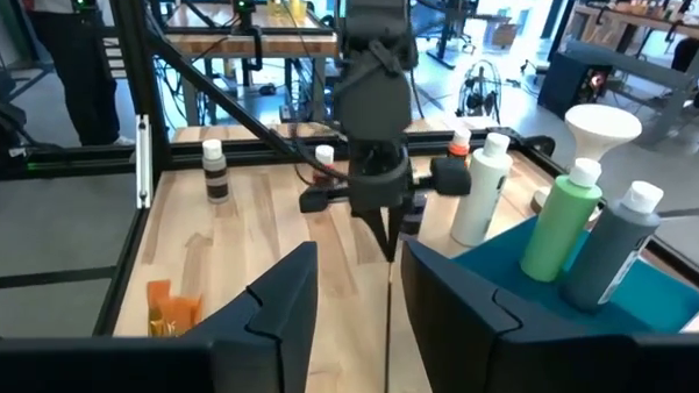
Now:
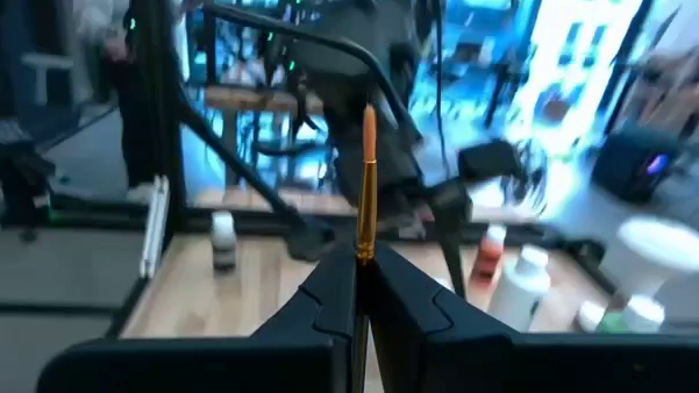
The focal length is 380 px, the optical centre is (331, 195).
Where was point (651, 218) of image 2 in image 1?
hidden
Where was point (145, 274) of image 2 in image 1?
[142, 205]
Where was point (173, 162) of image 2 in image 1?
[152, 98]
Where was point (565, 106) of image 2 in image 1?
[513, 30]
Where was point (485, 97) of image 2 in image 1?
[436, 29]
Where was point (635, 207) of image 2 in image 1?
hidden
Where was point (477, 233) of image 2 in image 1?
[444, 142]
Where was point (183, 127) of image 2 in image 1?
[155, 59]
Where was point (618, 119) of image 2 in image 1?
[561, 40]
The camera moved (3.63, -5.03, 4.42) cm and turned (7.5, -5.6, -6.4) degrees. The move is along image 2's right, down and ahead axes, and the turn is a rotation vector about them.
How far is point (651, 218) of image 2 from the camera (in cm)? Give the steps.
In image 1: hidden, so can't triangulate
Depth by eye ~ 280.7 cm
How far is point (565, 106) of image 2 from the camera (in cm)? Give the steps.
In image 1: (513, 30)
Lens distortion: small
With the camera's turn undone = (513, 30) rotated by (-7.5, 5.6, 6.4) degrees = (567, 102)
Shift in y = 102 - 106 = -4 px, too small to triangulate
Depth by eye ~ 367.6 cm
